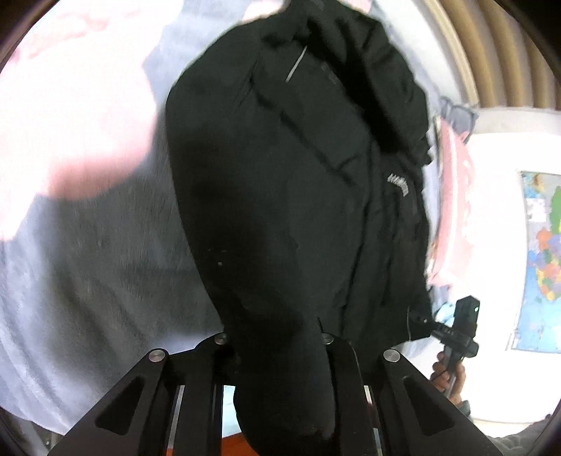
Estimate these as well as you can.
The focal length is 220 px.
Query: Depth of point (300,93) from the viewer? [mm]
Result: 167 mm
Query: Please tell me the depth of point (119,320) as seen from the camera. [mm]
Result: 92 mm
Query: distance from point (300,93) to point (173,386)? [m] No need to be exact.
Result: 0.23 m
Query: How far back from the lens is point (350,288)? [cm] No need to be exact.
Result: 22 cm
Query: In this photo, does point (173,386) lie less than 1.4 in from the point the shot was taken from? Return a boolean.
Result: false
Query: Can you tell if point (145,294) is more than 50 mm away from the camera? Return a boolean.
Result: true
